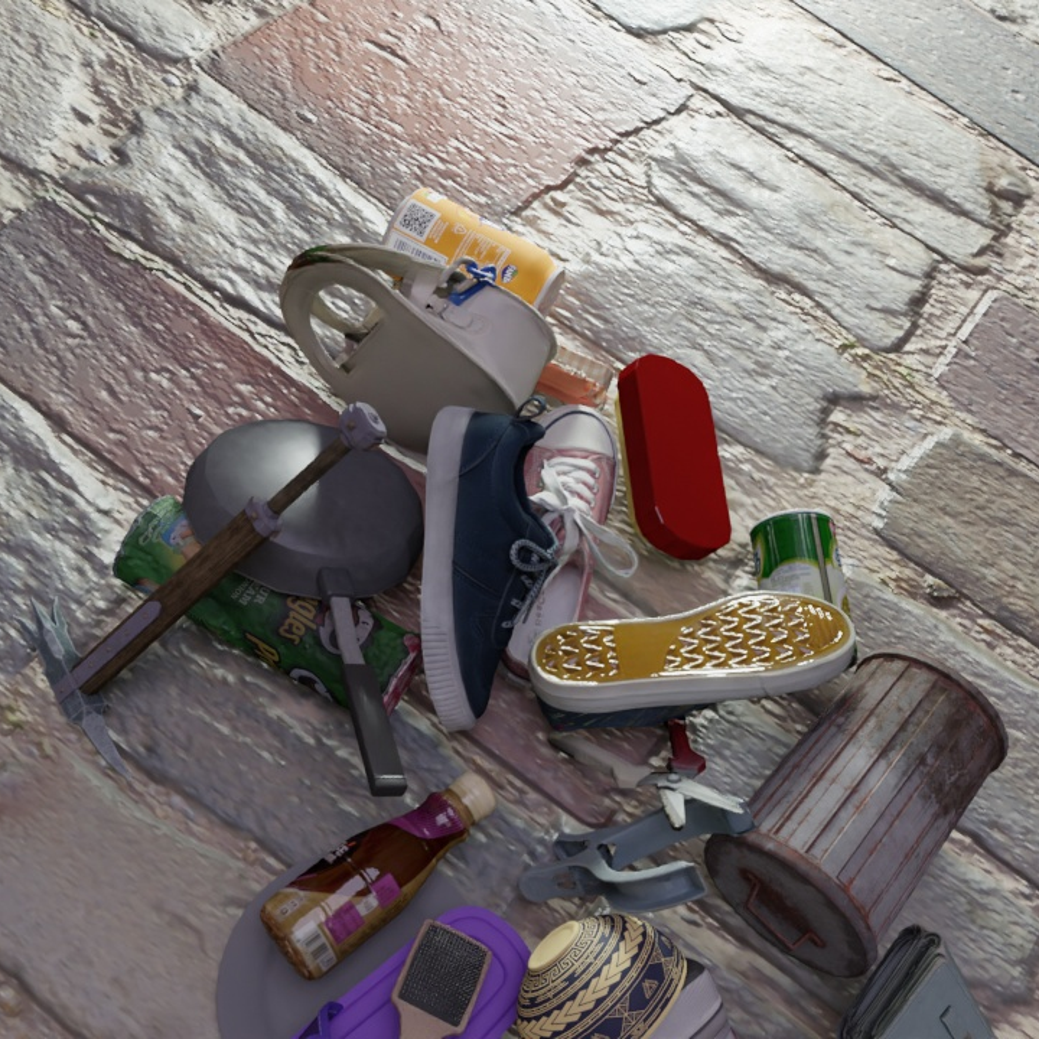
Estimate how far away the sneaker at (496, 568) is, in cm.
91.7
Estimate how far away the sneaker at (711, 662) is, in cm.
93.8
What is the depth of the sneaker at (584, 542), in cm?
99.9
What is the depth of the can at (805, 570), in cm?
102.1
